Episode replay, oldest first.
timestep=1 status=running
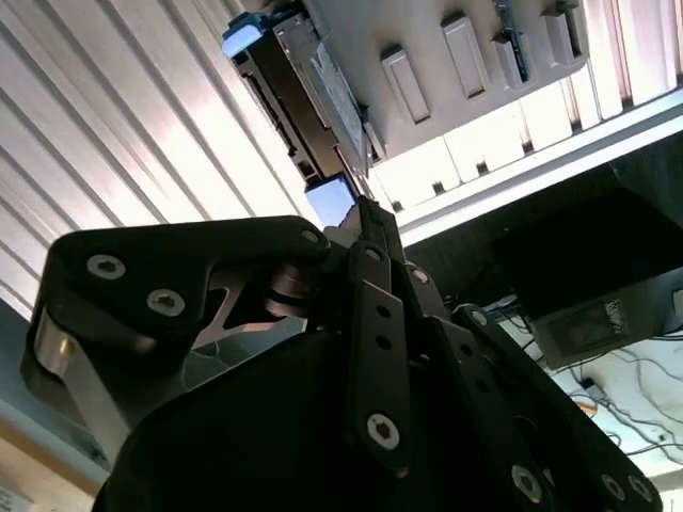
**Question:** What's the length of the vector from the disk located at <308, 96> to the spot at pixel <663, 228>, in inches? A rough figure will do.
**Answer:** 45 inches

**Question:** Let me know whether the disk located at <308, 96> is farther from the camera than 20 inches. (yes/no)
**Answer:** no

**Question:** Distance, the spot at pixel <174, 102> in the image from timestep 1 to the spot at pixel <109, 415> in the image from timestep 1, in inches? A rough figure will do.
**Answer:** 12 inches

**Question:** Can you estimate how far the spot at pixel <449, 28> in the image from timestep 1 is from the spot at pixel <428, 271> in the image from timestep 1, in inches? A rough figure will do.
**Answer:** 45 inches

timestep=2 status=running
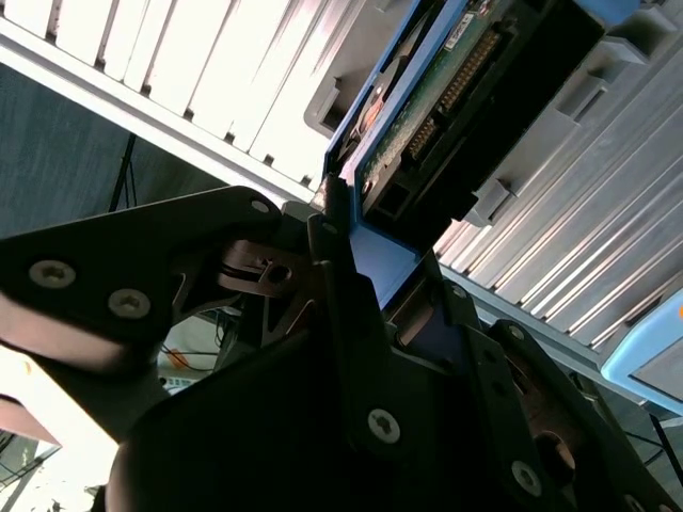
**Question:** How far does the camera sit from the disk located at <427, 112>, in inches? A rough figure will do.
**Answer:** 5 inches

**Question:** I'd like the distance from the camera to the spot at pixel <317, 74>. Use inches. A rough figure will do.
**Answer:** 14 inches

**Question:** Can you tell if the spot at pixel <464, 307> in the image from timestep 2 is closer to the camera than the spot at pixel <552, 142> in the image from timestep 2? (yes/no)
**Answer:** yes

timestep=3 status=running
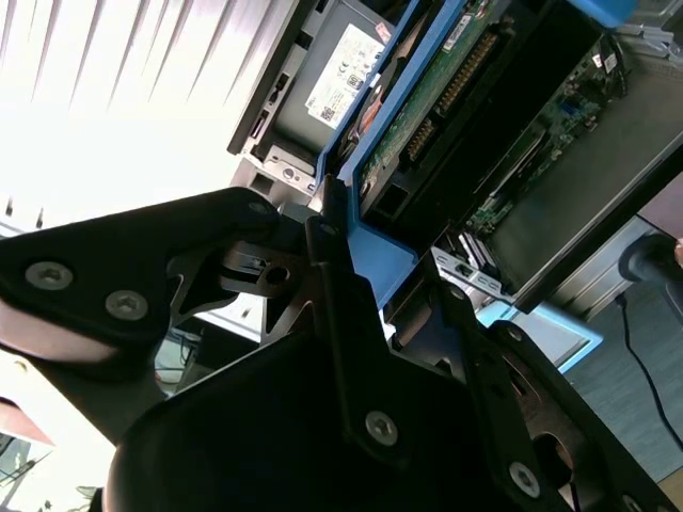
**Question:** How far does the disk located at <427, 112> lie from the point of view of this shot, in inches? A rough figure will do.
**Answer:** 5 inches

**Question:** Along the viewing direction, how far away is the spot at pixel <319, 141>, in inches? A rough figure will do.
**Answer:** 15 inches

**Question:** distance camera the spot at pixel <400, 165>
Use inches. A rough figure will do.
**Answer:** 5 inches

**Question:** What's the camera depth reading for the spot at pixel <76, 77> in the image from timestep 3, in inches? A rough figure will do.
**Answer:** 19 inches

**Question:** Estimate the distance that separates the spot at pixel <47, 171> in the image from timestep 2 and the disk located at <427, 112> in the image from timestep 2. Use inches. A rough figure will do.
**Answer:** 57 inches

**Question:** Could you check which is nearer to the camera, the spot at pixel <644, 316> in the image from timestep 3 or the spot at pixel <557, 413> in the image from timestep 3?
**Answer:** the spot at pixel <557, 413> in the image from timestep 3

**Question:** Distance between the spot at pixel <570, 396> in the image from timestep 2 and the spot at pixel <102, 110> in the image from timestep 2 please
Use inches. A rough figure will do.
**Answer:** 16 inches

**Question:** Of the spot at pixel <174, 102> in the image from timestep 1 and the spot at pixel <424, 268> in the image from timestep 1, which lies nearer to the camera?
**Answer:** the spot at pixel <174, 102> in the image from timestep 1

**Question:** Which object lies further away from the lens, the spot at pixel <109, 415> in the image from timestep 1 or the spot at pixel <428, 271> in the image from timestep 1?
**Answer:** the spot at pixel <428, 271> in the image from timestep 1

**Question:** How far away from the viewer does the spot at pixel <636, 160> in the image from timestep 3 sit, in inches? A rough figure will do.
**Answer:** 16 inches

